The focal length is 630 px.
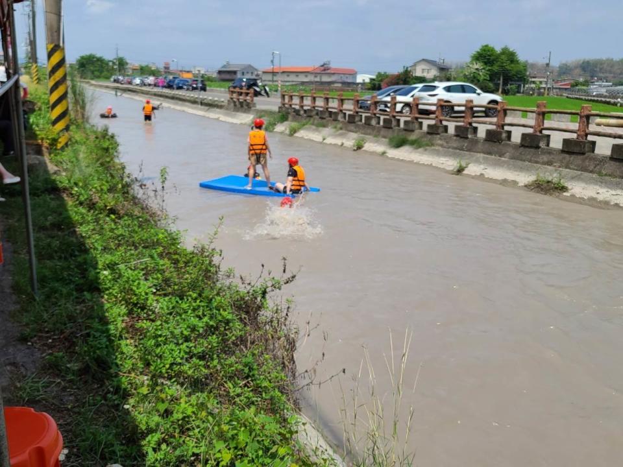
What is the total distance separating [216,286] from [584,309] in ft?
15.0

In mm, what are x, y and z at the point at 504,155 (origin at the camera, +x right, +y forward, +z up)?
(5171, 16797, 2094)

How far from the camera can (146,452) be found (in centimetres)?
349

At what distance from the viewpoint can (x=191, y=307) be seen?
541cm

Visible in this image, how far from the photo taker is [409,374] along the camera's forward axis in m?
5.91

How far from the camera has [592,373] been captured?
6047 millimetres

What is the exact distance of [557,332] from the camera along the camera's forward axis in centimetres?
696

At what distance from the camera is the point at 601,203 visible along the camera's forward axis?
1343cm

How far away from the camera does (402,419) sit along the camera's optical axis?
5.18 metres

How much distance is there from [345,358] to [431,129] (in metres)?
15.2

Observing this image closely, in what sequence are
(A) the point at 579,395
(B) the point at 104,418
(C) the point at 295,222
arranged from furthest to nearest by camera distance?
1. (C) the point at 295,222
2. (A) the point at 579,395
3. (B) the point at 104,418

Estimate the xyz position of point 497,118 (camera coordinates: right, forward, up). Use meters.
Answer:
(5.08, 17.12, 3.15)

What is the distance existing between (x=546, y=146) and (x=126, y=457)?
14.4 metres

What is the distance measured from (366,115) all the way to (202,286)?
64.3 feet

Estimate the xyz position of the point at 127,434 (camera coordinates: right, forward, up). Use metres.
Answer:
(-1.07, 3.63, -1.16)

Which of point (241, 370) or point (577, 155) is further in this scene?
point (577, 155)

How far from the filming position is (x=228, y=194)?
14234mm

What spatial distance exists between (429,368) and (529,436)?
1239mm

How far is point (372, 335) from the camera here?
22.0 ft

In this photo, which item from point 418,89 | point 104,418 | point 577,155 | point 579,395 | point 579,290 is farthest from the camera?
point 418,89

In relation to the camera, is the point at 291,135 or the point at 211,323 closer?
the point at 211,323

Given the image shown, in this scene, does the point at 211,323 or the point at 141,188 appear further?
the point at 141,188

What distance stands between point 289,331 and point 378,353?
105 centimetres
